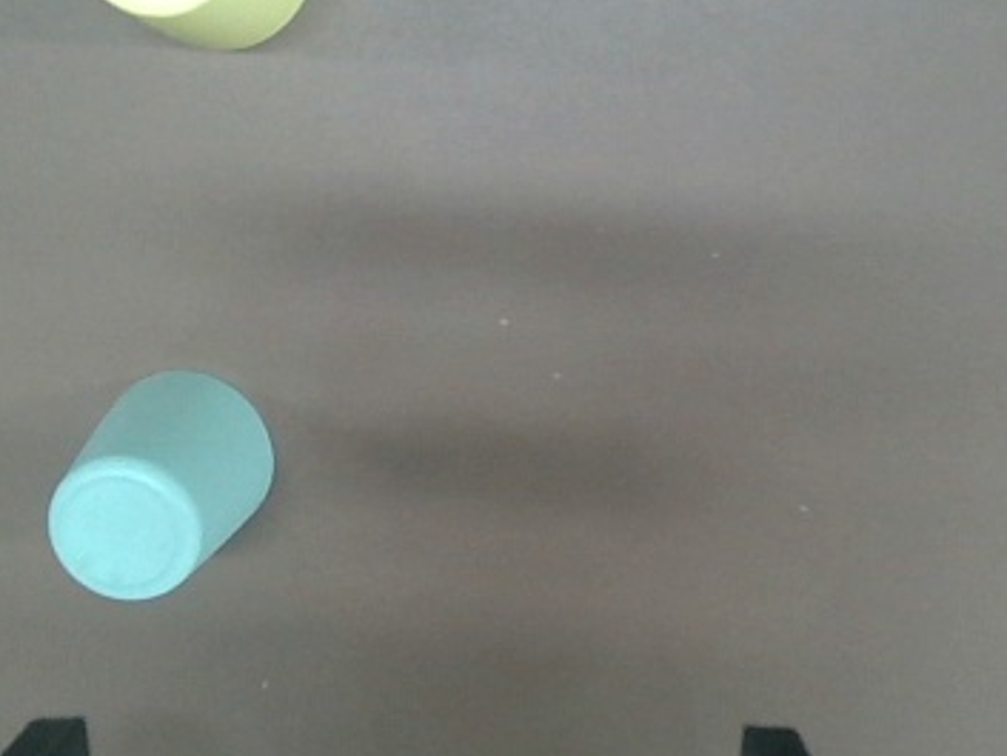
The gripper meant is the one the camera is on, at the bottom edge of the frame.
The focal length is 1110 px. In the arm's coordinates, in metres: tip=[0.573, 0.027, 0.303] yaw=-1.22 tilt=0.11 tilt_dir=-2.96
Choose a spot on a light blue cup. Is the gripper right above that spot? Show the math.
Light blue cup: at (172, 472)
Where the gripper would land: (481, 328)
Gap right in the image ≈ -0.110 m
Gap up in the image ≈ -0.035 m
Image right, in the arm's axes = (cos(yaw), sin(yaw)) = (cos(-1.22), sin(-1.22)) = (0.344, -0.939)
Image up, in the arm's axes = (-sin(yaw), cos(yaw)) = (0.939, 0.344)
Move = gap right × image right + gap up × image up = -0.110 × (0.344, -0.939) + (-0.035) × (0.939, 0.344) = (-0.071, 0.091) m
Target = tip + move = (0.573, 0.027) + (-0.071, 0.091) = (0.502, 0.118) m
Distance to move = √((-0.071)² + 0.091²) = 0.115 m
Lined up (within 0.02 m)? 0.115 ≥ 0.02, so no
